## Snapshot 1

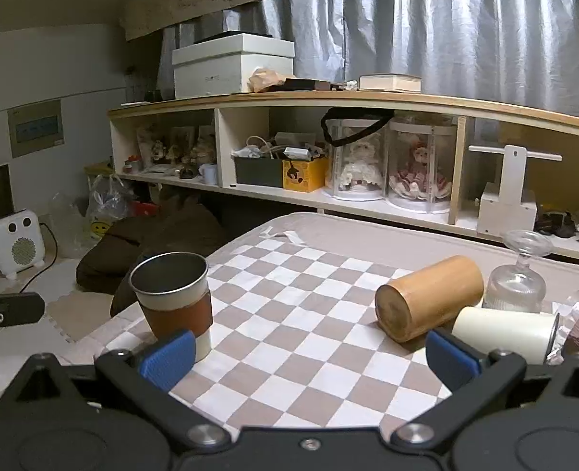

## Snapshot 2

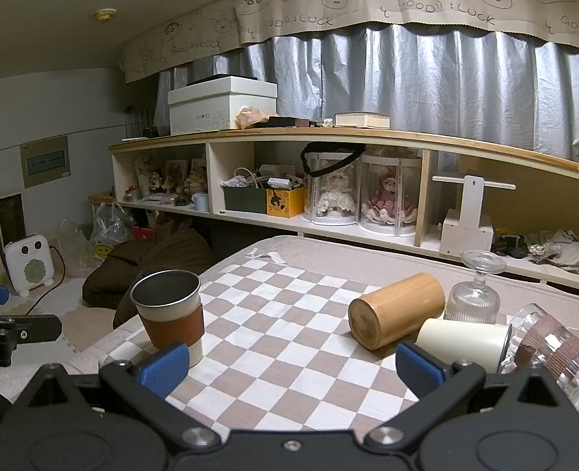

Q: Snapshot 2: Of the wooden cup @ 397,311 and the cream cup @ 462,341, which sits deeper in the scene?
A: The wooden cup.
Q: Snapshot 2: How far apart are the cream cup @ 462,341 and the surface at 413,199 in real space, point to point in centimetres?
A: 59.7 cm.
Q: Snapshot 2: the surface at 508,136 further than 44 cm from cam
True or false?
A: True.
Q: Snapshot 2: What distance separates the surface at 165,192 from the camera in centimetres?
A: 144.5 cm.
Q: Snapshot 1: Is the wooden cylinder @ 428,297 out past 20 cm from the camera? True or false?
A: True.
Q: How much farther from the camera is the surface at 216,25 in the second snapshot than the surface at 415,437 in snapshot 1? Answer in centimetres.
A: 115.2 cm.
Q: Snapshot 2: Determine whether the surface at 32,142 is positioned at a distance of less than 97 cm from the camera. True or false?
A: False.
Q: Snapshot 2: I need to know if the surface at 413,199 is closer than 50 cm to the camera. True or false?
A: False.
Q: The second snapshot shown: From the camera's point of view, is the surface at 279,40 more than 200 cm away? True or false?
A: False.
